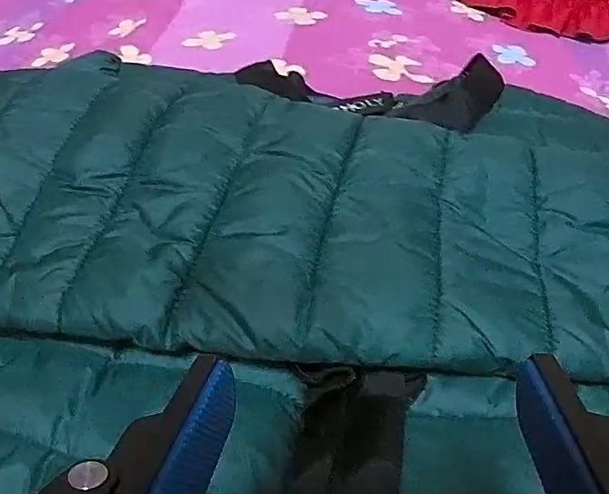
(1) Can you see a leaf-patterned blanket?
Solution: No
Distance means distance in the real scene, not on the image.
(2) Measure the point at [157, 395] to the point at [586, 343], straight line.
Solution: Best guess: 6.7in.
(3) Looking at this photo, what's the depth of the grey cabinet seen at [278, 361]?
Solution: This image doesn't seem to have a grey cabinet in it.
